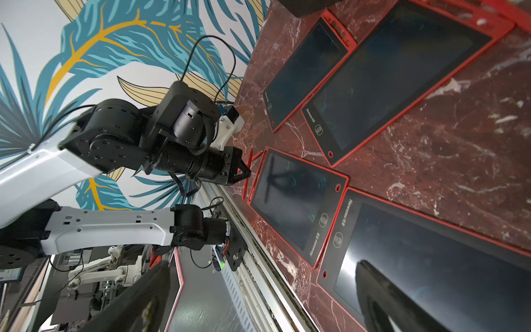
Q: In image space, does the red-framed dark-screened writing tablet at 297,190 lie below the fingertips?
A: No.
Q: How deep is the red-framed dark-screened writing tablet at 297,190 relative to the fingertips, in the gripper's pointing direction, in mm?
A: The approach depth from the fingertips to the red-framed dark-screened writing tablet at 297,190 is about 227mm.
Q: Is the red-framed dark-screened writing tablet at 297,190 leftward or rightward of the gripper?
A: Aligning the TCP with the red-framed dark-screened writing tablet at 297,190 requires a shift to the right.
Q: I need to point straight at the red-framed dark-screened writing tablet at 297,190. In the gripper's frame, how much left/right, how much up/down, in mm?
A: To line the gripper up with the red-framed dark-screened writing tablet at 297,190 in its own frame, it should move 66mm right and 109mm down.
